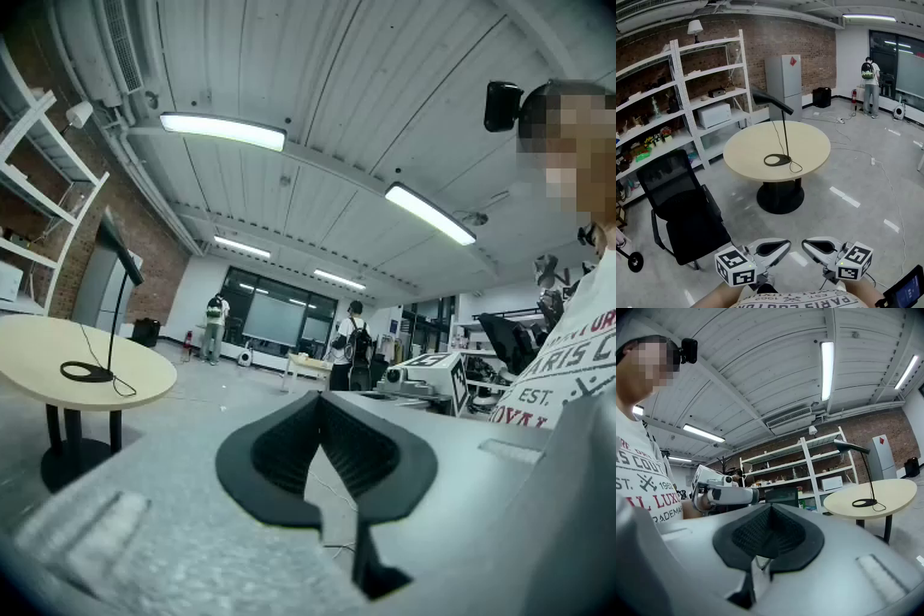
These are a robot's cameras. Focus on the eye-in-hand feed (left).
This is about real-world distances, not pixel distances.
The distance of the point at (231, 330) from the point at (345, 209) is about 13.2 ft.
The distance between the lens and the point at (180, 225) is 9.6 ft.
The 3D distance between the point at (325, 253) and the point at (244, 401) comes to 9.4 ft.
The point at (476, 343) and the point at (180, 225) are 18.4 ft apart.
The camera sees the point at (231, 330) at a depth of 15.3 ft.
